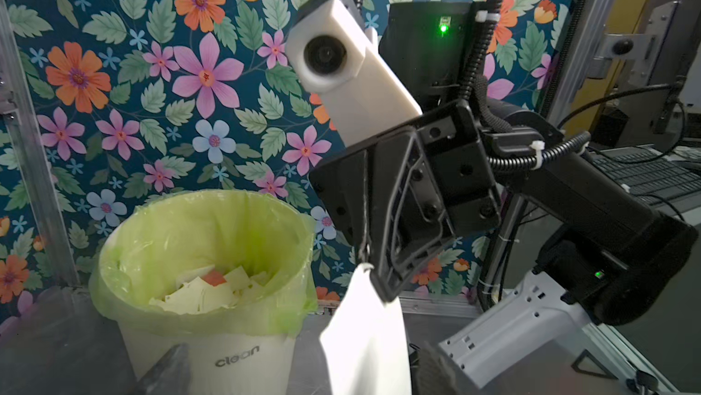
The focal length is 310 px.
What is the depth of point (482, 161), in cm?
17.1
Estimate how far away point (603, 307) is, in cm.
33.1
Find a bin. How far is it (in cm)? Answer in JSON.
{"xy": [228, 229], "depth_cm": 53.7}
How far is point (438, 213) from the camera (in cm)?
17.3
